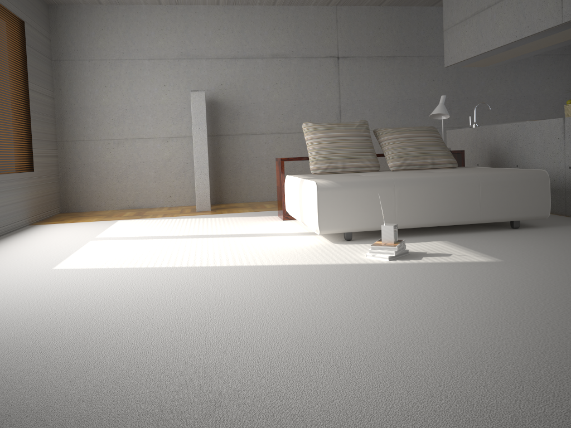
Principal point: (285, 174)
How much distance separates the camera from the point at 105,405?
1543mm

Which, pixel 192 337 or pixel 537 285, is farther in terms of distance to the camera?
pixel 537 285

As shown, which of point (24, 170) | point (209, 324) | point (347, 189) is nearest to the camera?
point (209, 324)

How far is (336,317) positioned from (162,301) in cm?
97

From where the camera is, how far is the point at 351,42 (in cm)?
813

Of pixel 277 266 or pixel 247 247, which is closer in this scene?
pixel 277 266

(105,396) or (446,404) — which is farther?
(105,396)

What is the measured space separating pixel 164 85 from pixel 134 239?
3594 mm

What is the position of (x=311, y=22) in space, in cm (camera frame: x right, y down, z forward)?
(42, -248, 802)

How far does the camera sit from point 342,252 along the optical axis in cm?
372

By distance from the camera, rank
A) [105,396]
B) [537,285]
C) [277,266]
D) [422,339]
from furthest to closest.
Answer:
[277,266] → [537,285] → [422,339] → [105,396]

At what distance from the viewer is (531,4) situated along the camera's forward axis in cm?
545

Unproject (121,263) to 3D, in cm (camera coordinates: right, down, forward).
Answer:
(-121, 66, 365)

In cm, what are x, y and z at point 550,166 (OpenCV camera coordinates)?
(283, -8, 527)

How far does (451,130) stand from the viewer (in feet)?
24.1

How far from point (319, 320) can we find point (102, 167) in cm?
616

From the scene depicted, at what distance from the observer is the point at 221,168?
787 centimetres

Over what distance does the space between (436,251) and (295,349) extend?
79.6 inches

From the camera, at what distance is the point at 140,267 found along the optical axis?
11.5 ft

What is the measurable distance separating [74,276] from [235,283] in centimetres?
118

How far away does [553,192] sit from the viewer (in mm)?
5232

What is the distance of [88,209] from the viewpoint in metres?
7.57

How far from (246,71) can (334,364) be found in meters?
6.59
